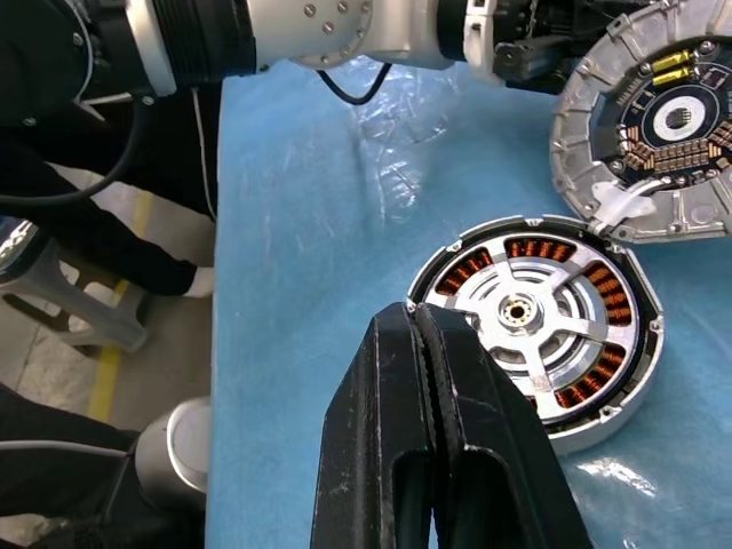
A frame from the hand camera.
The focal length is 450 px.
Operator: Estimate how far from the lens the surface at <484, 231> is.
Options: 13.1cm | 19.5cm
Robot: 19.5cm
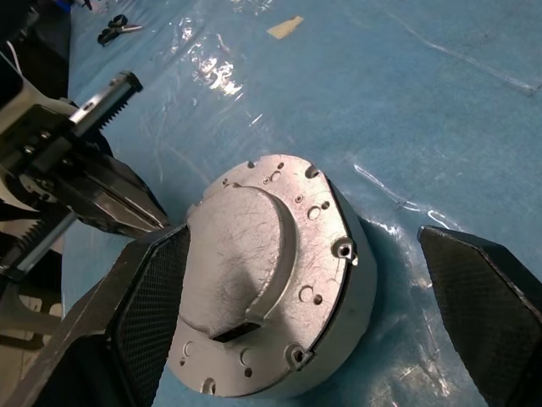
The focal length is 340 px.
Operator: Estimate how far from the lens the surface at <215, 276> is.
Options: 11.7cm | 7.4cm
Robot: 11.7cm
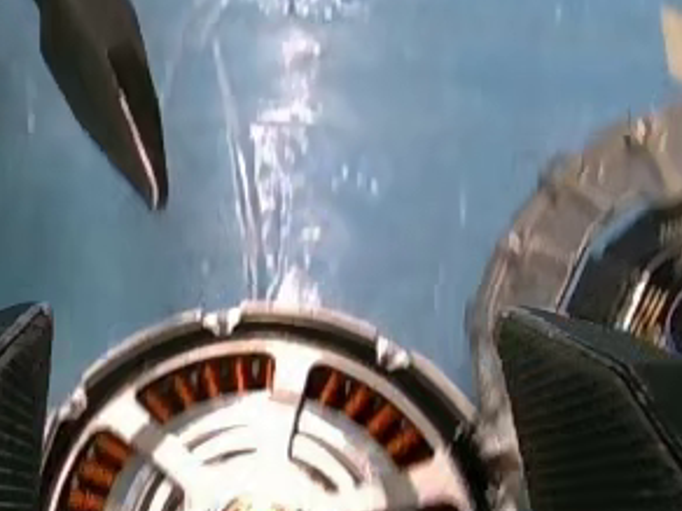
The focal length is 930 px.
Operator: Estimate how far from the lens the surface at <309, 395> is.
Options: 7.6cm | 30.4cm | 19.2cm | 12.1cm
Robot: 19.2cm
